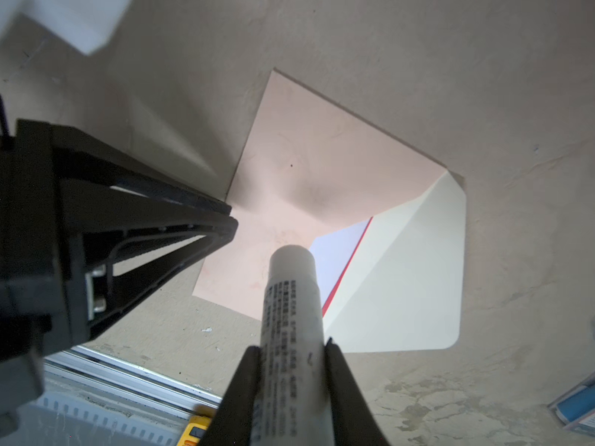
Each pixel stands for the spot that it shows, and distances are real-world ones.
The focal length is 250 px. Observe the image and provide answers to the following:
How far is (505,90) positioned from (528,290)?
0.448ft

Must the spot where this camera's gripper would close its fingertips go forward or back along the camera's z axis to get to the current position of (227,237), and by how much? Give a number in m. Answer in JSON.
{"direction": "forward", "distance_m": 0.050}

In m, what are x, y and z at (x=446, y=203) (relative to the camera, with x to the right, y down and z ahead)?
(0.092, -0.012, 0.158)

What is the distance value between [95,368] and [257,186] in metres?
0.26

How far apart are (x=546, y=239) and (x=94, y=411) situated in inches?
17.64

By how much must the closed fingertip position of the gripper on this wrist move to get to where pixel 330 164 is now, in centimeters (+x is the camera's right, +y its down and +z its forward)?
(2.2, -8.2, 5.4)

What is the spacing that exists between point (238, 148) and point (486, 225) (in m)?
0.16

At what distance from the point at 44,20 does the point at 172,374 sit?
0.879 ft

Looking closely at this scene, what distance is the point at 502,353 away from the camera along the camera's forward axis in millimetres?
217

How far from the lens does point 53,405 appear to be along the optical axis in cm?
27.7

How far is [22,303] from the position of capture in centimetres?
5.9

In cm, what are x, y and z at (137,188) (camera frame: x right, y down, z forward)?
(-7.1, -1.4, 10.9)

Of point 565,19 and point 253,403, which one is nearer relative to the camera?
point 253,403

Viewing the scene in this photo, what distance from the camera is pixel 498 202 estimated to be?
0.16 meters

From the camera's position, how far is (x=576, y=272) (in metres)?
0.18

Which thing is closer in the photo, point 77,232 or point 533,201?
point 77,232

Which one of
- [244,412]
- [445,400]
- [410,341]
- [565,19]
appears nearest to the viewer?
[244,412]

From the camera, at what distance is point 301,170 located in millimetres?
150

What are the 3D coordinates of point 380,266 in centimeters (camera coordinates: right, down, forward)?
(5.9, 2.9, 18.1)

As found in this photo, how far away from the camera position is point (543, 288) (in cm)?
18.6

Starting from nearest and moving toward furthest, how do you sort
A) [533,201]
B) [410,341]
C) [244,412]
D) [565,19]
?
[244,412], [565,19], [533,201], [410,341]

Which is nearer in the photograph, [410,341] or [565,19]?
[565,19]

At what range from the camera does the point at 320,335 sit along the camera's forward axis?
0.09 meters

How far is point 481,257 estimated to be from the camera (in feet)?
0.57

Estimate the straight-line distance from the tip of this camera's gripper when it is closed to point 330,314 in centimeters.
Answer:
11.4

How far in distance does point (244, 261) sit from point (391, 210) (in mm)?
106

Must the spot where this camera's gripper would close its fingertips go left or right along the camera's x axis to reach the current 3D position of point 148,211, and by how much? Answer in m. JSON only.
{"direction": "left", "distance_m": 0.056}
